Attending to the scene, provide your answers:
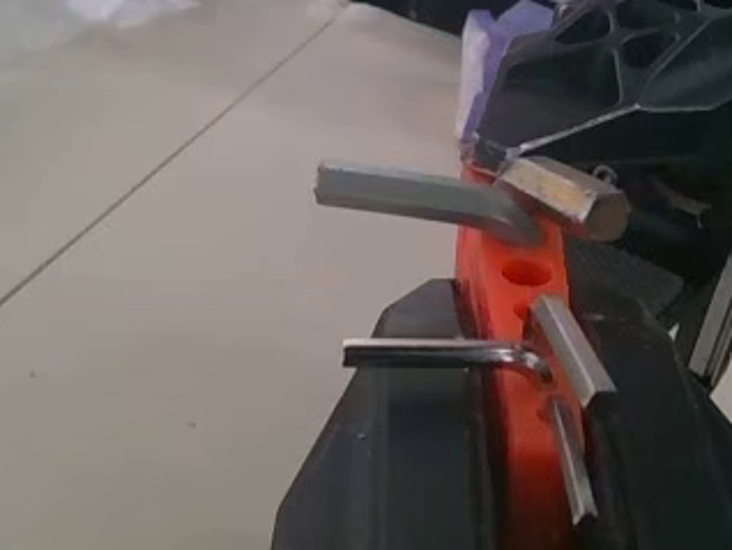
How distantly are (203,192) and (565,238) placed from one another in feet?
1.218

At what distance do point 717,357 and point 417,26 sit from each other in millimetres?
627

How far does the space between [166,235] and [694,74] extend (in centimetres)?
31.4

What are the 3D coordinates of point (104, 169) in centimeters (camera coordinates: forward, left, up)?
(44.7, 12.7, 5.2)

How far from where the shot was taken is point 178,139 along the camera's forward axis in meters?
0.486

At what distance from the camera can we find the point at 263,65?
23.49 inches

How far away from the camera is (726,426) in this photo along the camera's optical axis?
2.66 inches

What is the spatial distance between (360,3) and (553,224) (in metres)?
0.730

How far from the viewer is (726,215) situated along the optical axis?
0.500ft

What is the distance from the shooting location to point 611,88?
121mm

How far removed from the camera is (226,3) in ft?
2.248

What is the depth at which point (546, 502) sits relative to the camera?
0.224 feet

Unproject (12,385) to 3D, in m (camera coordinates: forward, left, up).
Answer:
(0.320, 0.121, -0.038)

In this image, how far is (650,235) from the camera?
0.156 metres

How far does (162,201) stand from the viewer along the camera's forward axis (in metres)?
0.434

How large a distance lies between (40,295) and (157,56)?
0.839 ft

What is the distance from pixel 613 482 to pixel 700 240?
0.103 meters

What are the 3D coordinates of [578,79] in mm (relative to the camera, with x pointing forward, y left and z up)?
(124, -30, 27)
